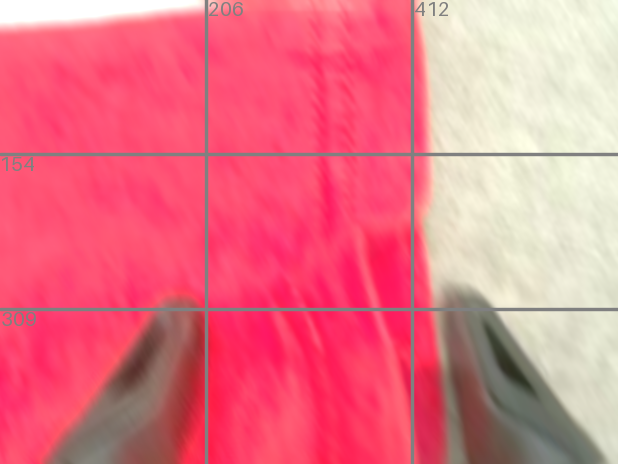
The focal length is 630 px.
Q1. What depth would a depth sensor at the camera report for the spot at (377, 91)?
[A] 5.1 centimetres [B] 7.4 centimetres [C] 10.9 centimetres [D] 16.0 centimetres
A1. C

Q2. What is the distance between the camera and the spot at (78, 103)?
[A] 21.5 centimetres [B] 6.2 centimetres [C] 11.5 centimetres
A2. C

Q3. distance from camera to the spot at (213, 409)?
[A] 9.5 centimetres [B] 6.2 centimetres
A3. A

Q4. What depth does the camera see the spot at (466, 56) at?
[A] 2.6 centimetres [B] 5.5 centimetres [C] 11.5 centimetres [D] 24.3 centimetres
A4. C

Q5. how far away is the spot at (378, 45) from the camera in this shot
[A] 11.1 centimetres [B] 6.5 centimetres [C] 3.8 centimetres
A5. A

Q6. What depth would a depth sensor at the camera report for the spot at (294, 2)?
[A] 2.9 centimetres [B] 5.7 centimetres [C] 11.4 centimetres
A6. C

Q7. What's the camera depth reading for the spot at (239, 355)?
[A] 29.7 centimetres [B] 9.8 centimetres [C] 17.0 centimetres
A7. B

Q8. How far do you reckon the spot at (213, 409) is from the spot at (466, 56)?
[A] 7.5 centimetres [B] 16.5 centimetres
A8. A

